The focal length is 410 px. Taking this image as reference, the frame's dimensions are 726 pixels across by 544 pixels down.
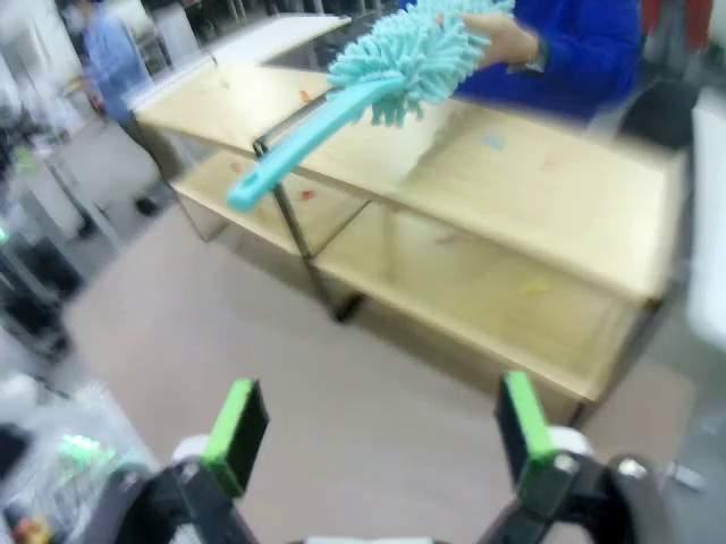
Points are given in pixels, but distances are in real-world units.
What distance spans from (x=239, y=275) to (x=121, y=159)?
3.100 meters

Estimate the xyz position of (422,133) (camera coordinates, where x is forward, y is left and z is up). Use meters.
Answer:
(0.405, -0.063, 0.152)

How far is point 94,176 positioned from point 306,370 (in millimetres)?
3365

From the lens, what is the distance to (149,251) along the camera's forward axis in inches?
36.44

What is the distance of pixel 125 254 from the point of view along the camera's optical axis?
0.940m

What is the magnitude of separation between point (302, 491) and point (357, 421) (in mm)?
133

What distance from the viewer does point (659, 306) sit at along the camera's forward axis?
23.7 cm

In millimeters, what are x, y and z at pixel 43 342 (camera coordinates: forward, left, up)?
(1874, 1863, -369)

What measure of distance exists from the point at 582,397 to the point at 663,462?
24.0 centimetres

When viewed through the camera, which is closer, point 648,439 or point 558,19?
point 648,439

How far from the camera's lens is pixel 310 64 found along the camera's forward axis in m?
2.301

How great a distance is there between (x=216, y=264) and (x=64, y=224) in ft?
9.187

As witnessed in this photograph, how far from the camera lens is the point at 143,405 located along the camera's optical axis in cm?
66.0

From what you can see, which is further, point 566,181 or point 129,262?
point 129,262

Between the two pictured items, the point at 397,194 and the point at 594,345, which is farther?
the point at 594,345

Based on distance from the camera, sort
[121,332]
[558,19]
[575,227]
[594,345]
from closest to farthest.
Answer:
[575,227], [594,345], [558,19], [121,332]

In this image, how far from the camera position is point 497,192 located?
330mm

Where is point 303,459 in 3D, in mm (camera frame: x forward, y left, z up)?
(558, 86, -263)

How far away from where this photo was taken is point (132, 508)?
74mm

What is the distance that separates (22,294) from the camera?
1.725 meters

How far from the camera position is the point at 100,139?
116.24 inches

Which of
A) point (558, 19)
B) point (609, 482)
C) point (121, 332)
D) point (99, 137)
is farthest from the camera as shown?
point (99, 137)

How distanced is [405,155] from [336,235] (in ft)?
0.759
